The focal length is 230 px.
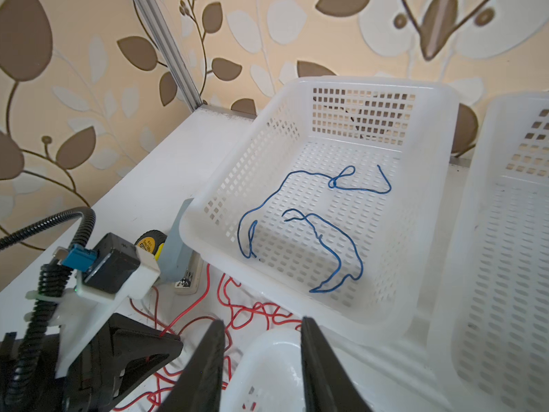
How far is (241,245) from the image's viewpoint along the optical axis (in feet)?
1.200

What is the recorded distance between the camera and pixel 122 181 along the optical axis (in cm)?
54.6

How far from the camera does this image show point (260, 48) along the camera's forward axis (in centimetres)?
45.9

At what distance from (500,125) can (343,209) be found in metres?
0.205

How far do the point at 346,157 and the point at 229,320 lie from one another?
31.7 centimetres

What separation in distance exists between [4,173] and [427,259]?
2.339ft

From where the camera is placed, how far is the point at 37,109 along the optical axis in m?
0.440

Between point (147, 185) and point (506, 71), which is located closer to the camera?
point (506, 71)

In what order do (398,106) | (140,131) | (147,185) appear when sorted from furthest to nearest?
(140,131) → (147,185) → (398,106)

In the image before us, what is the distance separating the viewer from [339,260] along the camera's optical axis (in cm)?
32.3

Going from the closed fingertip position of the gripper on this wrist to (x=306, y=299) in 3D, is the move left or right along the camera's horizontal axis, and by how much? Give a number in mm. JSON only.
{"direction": "right", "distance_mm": 35}

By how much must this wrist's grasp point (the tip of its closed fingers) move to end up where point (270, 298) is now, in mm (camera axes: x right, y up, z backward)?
(2, -33, -124)

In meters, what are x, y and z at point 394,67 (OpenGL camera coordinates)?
(0.182, 0.198, -0.359)

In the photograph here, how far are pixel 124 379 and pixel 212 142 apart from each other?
0.456 meters

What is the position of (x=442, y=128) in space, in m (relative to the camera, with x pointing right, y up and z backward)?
(0.205, 0.090, -0.294)

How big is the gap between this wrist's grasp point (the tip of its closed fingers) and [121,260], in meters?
0.123

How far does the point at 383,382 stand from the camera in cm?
25.1

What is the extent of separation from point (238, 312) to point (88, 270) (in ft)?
0.673

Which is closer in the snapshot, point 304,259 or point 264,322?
point 264,322

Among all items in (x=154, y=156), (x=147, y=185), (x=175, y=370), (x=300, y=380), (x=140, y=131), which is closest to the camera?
(x=300, y=380)

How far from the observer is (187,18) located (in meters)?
0.506

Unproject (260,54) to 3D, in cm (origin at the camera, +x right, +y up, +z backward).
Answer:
(-2.9, 29.2, -46.8)

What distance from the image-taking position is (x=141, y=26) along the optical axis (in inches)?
21.33

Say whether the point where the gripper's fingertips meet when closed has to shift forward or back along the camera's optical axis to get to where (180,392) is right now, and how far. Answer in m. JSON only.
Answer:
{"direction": "back", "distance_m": 0.036}

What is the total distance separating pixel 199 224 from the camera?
11.91 inches

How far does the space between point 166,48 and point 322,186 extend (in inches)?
21.41

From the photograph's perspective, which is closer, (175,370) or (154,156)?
(175,370)
